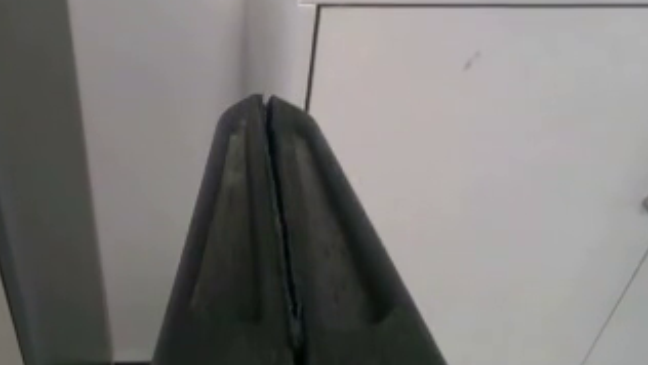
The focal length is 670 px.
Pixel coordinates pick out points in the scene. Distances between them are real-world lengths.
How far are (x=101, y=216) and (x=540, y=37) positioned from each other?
0.53 meters

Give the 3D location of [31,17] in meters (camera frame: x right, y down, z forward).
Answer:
(-0.201, -0.114, 0.432)

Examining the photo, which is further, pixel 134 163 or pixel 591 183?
pixel 134 163

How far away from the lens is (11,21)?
0.38 metres

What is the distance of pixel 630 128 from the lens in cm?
40.4

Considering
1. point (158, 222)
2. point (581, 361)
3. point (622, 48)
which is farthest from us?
point (158, 222)

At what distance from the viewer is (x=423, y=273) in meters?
0.46

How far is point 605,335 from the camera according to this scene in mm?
539

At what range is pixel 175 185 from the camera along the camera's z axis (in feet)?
2.38

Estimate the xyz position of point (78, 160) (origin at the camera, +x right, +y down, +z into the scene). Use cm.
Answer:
(-23.8, -2.0, 62.3)

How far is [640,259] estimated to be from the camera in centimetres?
48.5

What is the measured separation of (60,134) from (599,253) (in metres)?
0.41

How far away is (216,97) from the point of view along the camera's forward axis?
65.8 centimetres

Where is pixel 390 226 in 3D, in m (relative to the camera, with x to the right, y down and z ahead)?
(0.038, 0.026, 0.426)

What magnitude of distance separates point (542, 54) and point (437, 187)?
9.5 cm

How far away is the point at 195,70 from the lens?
25.10 inches

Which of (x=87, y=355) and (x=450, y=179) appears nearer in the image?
(x=450, y=179)

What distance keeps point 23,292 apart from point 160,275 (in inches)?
15.70

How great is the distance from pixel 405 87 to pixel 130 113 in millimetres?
383

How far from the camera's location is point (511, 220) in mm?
440

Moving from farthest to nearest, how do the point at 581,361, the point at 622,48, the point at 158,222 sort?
1. the point at 158,222
2. the point at 581,361
3. the point at 622,48

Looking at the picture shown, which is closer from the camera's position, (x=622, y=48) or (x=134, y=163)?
(x=622, y=48)

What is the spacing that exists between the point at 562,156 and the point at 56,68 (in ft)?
1.22
